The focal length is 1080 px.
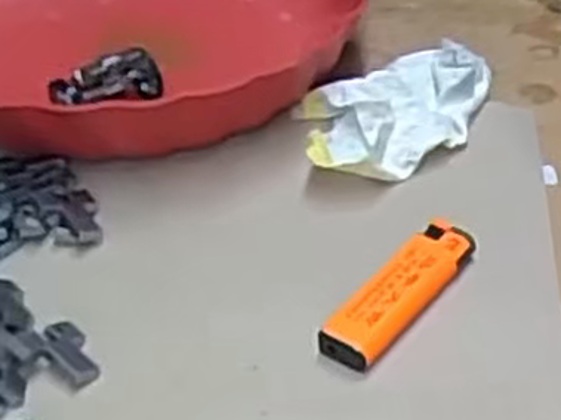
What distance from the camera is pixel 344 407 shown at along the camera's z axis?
403 mm

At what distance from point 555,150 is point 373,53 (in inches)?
5.20

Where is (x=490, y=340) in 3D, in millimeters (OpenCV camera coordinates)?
(83, 52, 421)

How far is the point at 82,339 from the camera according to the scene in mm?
438

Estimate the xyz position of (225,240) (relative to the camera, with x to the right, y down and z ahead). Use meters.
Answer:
(-0.022, 0.013, 0.480)

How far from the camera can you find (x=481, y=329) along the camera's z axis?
426 mm

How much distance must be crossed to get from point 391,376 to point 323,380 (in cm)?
2.6

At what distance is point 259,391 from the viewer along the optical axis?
412mm

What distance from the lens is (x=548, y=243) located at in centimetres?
46.2

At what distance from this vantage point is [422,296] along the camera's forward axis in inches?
16.93

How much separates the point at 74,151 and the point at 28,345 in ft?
0.361

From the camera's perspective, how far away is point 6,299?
451mm

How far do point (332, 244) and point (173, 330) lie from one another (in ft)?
0.247

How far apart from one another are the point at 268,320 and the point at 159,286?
5.1cm

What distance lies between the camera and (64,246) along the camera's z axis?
48.1 cm

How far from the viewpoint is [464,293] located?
0.439 meters

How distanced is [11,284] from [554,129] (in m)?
0.261

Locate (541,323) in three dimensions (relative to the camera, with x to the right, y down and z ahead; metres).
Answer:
(0.105, 0.046, 0.427)
